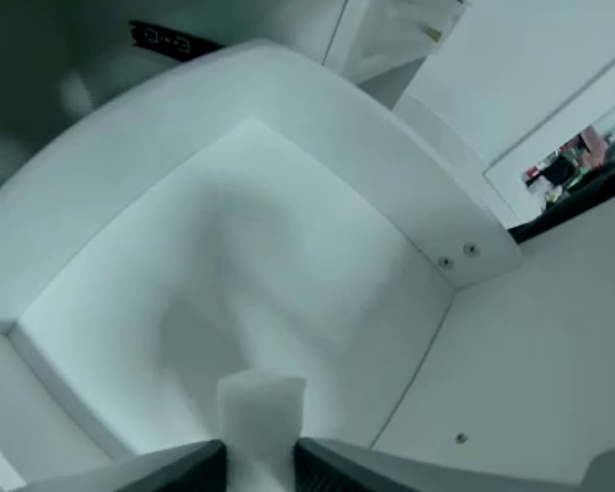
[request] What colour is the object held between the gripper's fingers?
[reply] The object is white.
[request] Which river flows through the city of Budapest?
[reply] The Danube flows through Budapest.
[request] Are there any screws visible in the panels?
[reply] Yes, there are.
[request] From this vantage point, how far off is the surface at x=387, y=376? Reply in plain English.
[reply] The depth at the surface at x=387, y=376 is 19.6cm.
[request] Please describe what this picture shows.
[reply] The picture shows a close view into an open, empty drawer-like compartment, with a pale block between the dark-tipped fingers of a gripper at the bottom edge.
